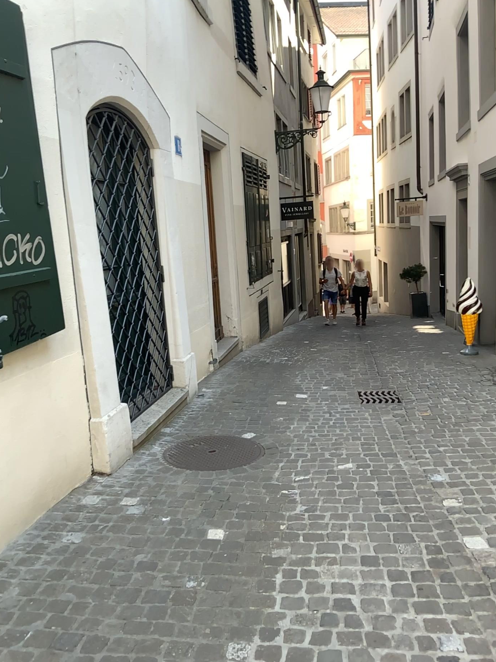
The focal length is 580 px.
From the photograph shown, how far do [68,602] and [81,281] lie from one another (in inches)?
73.6

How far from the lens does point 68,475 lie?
338 cm

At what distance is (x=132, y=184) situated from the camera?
4653 millimetres

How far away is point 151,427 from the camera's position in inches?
179

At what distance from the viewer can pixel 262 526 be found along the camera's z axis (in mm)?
2931

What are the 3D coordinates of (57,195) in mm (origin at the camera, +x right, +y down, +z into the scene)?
(-1083, -771, 3268)

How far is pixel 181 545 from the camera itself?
2.77 m

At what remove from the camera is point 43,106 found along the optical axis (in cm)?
315

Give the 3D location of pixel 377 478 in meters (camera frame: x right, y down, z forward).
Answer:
(0.78, 0.88, 3.44)

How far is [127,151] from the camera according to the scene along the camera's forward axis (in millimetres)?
4508

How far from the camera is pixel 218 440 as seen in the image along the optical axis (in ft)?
14.0

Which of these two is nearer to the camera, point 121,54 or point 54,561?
point 54,561

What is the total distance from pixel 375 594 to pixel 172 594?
2.71ft

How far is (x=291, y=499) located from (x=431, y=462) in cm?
99

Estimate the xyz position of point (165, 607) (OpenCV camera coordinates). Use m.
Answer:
(-0.33, 1.10, 2.30)

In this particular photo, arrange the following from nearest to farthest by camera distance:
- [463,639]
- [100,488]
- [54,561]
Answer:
[463,639] → [54,561] → [100,488]

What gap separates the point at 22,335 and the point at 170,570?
1318 millimetres

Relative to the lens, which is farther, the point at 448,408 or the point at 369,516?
the point at 448,408

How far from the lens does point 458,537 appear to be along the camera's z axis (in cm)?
269

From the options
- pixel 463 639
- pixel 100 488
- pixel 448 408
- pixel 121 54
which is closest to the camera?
pixel 463 639

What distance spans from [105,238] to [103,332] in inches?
29.4

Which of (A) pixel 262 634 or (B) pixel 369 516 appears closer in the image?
(A) pixel 262 634

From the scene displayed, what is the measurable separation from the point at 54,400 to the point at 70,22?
222cm
